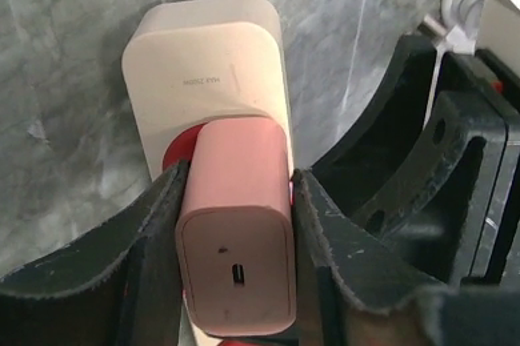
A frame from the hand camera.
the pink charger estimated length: 5.7 cm
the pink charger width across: 2.6 cm
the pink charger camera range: 11.7 cm
